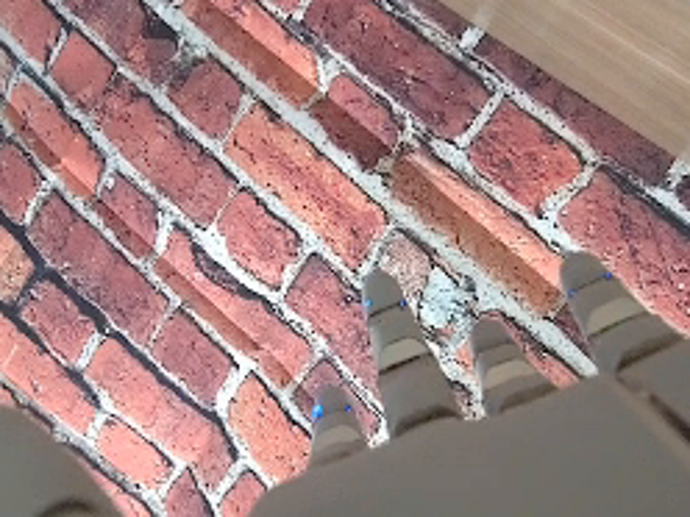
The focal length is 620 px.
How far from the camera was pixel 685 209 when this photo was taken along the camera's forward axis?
489 mm

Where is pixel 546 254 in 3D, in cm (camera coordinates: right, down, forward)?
(16.9, -0.3, 52.0)

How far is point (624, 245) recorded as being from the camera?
502 millimetres

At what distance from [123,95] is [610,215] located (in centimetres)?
48.9

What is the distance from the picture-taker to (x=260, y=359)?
2.004 feet

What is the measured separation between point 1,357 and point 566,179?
2.010ft

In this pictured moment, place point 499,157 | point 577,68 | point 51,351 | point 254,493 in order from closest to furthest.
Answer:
point 577,68 < point 499,157 < point 254,493 < point 51,351

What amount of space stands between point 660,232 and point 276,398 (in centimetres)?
36.7

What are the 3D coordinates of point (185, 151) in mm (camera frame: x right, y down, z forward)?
(-160, -98, 621)

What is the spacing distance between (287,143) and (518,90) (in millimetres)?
211

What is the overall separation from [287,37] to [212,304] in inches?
9.83

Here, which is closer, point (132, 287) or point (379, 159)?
point (379, 159)

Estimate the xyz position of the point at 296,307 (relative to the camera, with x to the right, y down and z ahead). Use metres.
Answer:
(-0.047, 0.043, 0.590)

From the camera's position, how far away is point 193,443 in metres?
0.642

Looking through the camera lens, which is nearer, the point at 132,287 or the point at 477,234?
the point at 477,234

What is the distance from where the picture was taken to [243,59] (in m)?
0.606

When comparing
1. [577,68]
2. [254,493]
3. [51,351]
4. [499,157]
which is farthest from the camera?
[51,351]

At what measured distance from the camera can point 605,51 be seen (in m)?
0.378

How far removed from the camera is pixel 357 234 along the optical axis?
0.560m

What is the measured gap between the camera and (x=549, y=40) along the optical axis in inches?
17.18

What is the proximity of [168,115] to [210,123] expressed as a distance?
5.0cm

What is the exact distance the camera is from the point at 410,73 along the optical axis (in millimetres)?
553

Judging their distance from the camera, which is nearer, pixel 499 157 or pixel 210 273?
pixel 499 157
